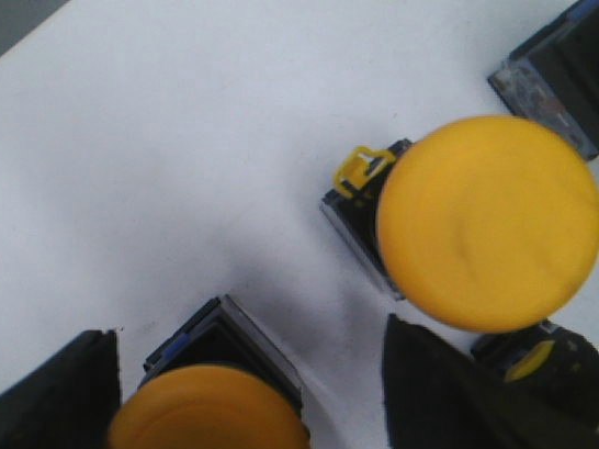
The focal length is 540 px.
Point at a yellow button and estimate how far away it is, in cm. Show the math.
Position in the image: (487, 213)
Edges: (488, 116), (488, 330)
Size in the image = 330 - 116 = 214 px
Physical size ≈ 3.7 cm
Depth = focal length * physical size / size in the image = 540 * 3.7 / 214 = 9.3 cm
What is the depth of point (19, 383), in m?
0.091
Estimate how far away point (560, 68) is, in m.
0.134
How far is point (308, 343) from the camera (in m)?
0.169
